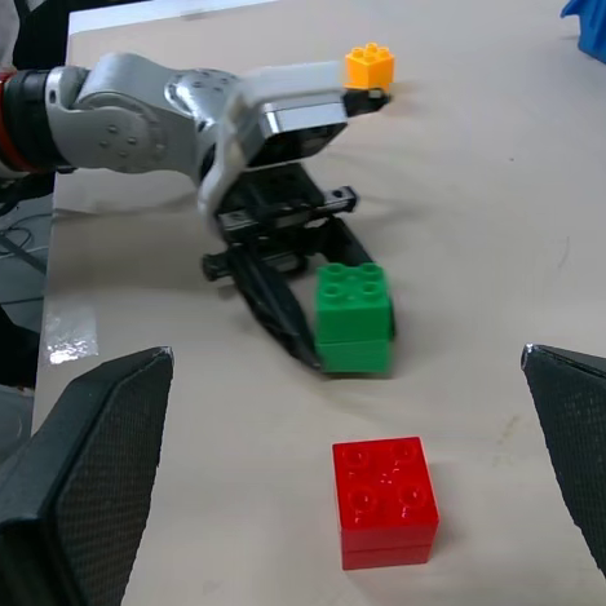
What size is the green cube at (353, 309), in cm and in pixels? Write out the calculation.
Physical size ≈ 3.3 cm
Endpoints: (353, 268), (353, 341)
Size in the image = 341 - 268 = 73 px
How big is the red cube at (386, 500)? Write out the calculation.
Physical size ≈ 4.2 cm
Endpoints: (381, 439), (393, 564)
Size in the image = √((393 - 381)² + (564 - 439)²) = 126 px
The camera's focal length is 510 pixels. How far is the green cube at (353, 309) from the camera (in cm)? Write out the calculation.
Depth = focal length · physical size / size in the image = 510 · 3.3 / 73 = 23.1 cm
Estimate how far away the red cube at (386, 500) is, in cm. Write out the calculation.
Depth = focal length · physical size / size in the image = 510 · 4.2 / 126 = 17.0 cm
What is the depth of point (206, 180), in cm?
25.2
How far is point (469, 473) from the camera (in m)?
0.195
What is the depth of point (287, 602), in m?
0.171
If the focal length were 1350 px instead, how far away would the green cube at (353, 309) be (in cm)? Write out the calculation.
Depth = focal length · physical size / size in the image = 1350 · 3.3 / 73 = 61.0 cm
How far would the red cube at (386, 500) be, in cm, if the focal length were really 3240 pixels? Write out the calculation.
Depth = focal length · physical size / size in the image = 3240 · 4.2 / 126 = 108.0 cm
